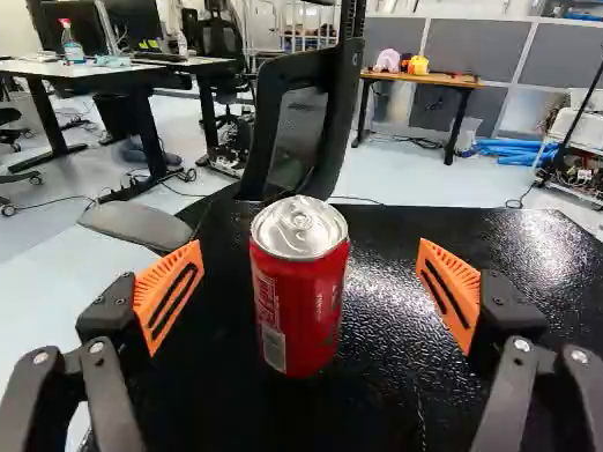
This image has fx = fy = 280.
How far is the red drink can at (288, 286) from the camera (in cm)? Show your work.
Real size ≈ 4.9 cm
Edge pixels: (253, 286), (343, 286)
Size in the image = 343 - 253 = 90 px
Distance from the camera = focal length · real size / size in the image = 280 · 4.9 / 90 = 15.2 cm
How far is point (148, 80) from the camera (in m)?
1.503
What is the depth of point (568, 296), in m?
0.251
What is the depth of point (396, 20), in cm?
243.6
